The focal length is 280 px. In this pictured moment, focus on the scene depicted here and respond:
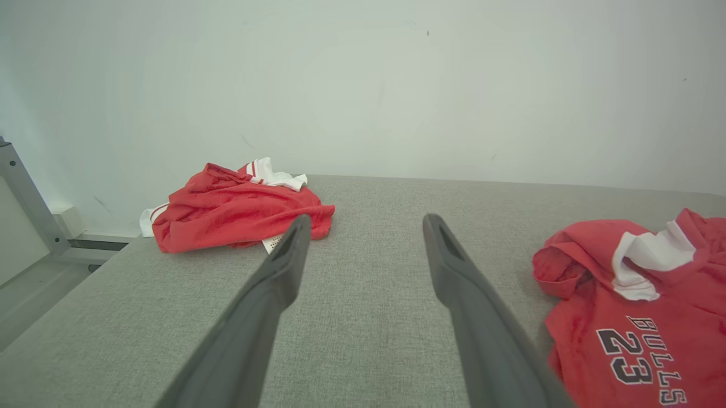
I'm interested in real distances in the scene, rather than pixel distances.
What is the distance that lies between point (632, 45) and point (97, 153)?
1263 mm

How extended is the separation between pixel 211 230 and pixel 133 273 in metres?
0.099

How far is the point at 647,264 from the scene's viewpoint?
0.706ft

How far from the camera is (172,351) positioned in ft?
0.697

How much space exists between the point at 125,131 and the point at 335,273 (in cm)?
72.7

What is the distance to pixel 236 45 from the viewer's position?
0.563 m

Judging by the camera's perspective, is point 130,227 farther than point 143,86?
Yes

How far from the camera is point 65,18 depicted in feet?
1.793

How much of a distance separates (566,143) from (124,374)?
2.712 ft

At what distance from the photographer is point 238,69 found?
585mm

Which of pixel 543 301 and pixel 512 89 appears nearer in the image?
pixel 543 301

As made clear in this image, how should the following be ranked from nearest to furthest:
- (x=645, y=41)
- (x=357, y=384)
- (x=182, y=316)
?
1. (x=357, y=384)
2. (x=182, y=316)
3. (x=645, y=41)

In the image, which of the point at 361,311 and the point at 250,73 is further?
the point at 250,73

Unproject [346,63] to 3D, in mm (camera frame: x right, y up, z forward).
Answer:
(-34, 320, 571)

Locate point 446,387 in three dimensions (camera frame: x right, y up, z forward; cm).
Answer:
(5.9, -12.1, 19.3)

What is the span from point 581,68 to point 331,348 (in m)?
0.714

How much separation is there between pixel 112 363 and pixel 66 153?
2.695 ft

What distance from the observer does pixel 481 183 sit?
0.478 metres

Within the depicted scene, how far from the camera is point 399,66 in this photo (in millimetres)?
568

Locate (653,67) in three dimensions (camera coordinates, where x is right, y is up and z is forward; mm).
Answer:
(607, 314, 541)

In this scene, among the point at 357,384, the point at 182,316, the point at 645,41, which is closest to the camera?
the point at 357,384

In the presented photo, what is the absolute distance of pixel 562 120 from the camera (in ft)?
1.975

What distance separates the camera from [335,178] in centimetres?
49.8
